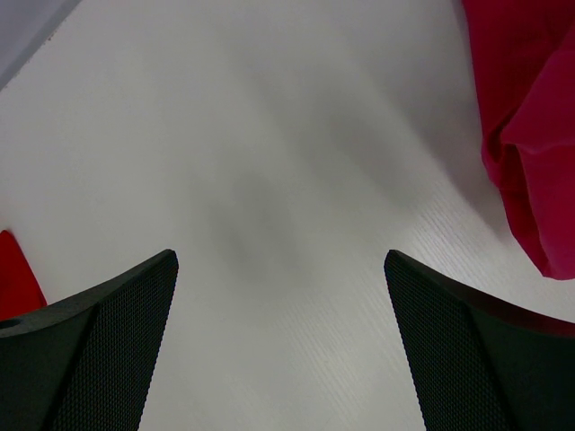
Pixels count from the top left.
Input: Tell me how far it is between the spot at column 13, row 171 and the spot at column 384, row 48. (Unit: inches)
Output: 15.2
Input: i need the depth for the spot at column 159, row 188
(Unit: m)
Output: 0.325
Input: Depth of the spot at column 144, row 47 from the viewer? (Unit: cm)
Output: 31.9
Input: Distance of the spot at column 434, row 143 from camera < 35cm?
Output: yep
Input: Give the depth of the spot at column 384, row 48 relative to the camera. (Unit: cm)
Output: 26.7
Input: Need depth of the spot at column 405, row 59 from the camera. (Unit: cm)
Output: 26.4
